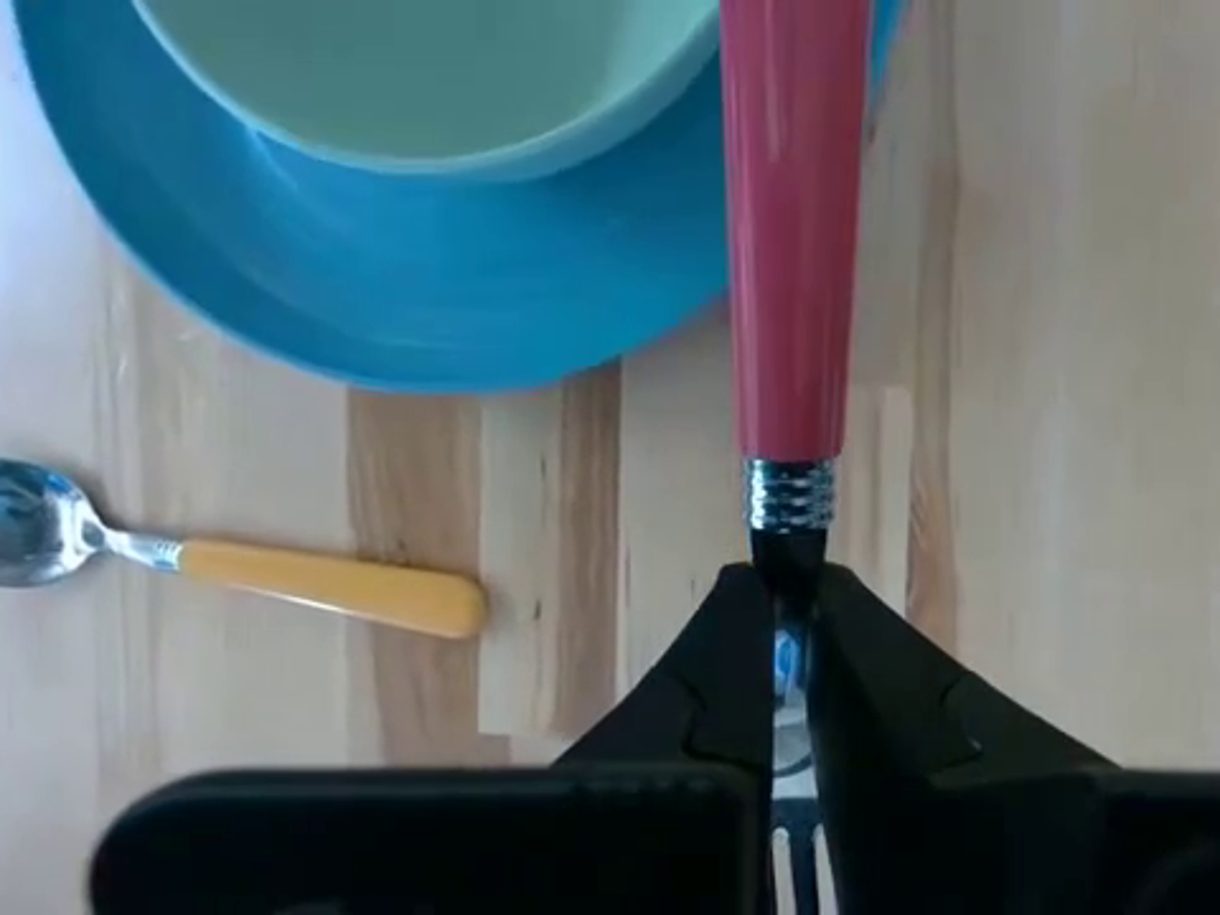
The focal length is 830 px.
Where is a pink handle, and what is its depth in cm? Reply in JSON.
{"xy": [796, 39], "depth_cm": 7.7}
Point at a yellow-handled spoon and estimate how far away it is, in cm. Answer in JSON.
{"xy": [3, 529], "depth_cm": 25.5}
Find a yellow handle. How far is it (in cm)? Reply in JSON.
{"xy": [410, 598], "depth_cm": 25.4}
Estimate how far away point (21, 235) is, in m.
0.267
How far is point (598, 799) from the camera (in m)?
0.035
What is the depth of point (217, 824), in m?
0.034
